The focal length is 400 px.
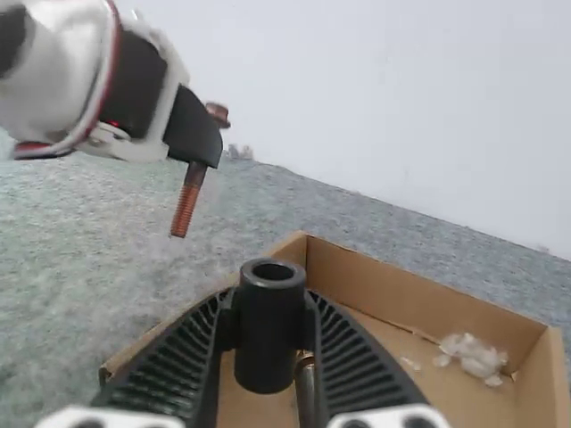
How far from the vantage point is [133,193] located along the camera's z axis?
0.371m

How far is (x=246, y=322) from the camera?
4.44 inches

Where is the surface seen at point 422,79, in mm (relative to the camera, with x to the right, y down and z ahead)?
(127, -119, 368)

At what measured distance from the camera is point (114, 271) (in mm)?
267

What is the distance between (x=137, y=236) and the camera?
0.308 m

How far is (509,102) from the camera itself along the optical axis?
340 mm

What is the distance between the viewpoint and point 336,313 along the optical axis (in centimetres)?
10.7

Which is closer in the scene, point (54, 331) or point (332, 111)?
point (54, 331)

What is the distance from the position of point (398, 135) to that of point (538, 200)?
0.133 m

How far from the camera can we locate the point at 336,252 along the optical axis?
0.240 meters

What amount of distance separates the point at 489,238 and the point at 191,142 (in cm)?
30.9

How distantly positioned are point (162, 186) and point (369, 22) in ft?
0.810

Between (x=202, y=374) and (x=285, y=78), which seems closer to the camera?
(x=202, y=374)

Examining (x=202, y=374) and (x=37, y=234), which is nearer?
(x=202, y=374)

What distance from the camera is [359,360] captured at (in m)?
0.089

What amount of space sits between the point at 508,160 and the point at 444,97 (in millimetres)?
79

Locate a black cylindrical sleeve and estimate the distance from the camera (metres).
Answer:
(268, 340), 0.112 metres

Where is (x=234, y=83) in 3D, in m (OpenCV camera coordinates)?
(-0.055, -0.147, 0.466)
